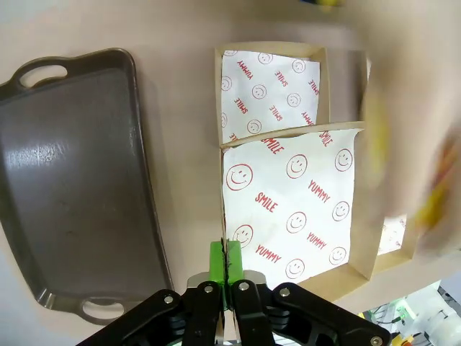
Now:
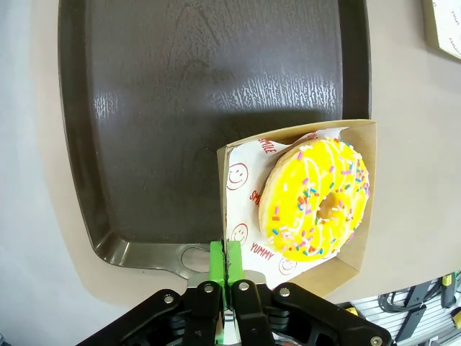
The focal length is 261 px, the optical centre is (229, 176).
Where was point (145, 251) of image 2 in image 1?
[63, 303]
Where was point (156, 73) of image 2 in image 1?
[42, 206]
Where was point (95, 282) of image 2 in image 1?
[44, 318]
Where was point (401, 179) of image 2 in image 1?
hidden
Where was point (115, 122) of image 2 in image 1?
[30, 231]
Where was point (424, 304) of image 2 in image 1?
hidden
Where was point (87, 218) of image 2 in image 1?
[28, 283]
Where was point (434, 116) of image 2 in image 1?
hidden
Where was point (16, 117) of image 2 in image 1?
out of view
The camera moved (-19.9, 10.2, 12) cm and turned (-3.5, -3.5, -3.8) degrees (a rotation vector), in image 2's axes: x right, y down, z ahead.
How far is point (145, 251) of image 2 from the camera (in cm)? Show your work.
Match in image 1: (63, 303)
Lens distortion: too large to triangulate
Depth ≈ 28.1 cm
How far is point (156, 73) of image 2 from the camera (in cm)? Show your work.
Match in image 1: (42, 206)
Lens distortion: too large to triangulate
Depth ≈ 22.3 cm
